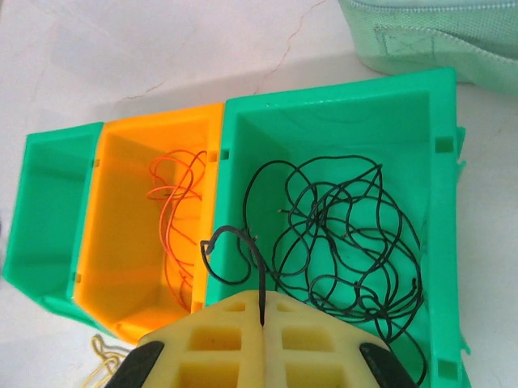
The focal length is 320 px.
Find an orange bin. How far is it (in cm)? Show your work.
Position in the image: (123, 290)
Endpoints: (134, 343), (158, 114)
Apparent size = √((158 − 134)² + (343 − 114)²) = 230 px
Physical size ≈ 18.1 cm
Distance = focal length × physical size ÷ apparent size = 320 × 18.1 ÷ 230 = 25.2 cm
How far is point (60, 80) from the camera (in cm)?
45.3
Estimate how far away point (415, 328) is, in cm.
19.0
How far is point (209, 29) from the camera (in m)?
0.319
